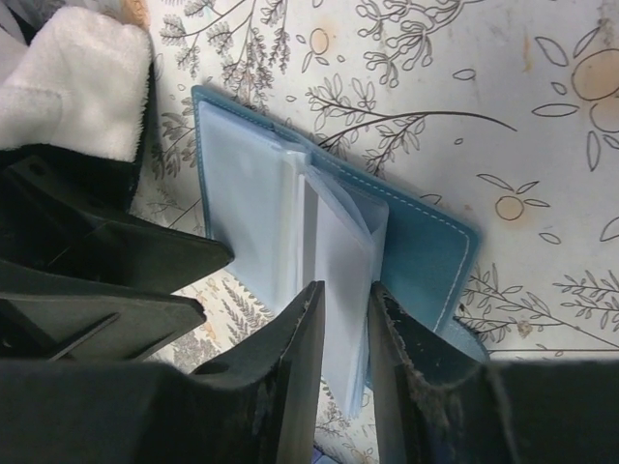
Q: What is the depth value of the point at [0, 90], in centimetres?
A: 22.0
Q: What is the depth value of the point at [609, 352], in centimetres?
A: 11.5
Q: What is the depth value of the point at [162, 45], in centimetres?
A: 23.1
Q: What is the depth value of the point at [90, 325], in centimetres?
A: 19.1
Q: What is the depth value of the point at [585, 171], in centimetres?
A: 10.3
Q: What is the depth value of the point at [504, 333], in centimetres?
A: 13.9
